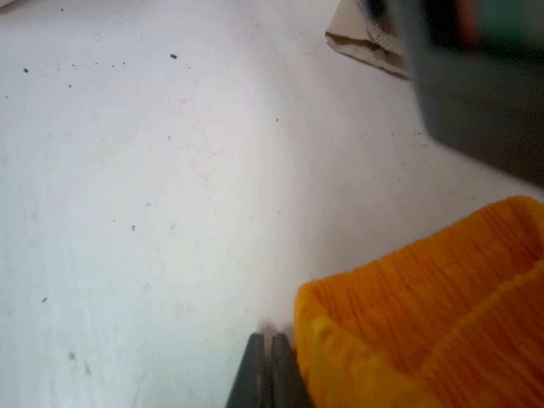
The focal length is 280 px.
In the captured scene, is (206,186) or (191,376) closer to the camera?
(191,376)

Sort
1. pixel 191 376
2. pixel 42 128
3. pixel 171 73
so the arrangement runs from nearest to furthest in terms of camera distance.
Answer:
pixel 191 376
pixel 42 128
pixel 171 73

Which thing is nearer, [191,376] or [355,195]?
[191,376]

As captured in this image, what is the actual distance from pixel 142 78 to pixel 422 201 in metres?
0.15

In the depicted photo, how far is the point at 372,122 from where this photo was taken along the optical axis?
153mm

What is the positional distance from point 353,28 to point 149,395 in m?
0.20

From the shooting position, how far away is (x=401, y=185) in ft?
0.46

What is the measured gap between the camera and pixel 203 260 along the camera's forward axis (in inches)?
4.31

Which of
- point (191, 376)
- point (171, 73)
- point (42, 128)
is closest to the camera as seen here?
point (191, 376)

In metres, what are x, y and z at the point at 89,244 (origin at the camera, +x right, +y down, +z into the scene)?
(-0.069, 0.014, 0.105)

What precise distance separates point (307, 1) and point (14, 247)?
0.21 meters

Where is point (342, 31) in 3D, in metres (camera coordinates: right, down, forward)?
(0.045, -0.103, 0.172)

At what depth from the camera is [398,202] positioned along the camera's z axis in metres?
0.14

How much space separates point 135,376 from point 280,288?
0.06m

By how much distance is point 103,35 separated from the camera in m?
0.15

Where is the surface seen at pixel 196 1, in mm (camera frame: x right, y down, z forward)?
(-49, -123, 172)

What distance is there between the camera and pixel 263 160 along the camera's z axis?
131 mm

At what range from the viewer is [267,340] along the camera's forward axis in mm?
103

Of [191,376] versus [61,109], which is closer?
[191,376]

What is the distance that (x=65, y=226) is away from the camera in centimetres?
10.6

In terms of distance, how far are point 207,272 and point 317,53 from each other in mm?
139

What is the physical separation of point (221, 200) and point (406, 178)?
0.09 m

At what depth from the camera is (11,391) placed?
85mm
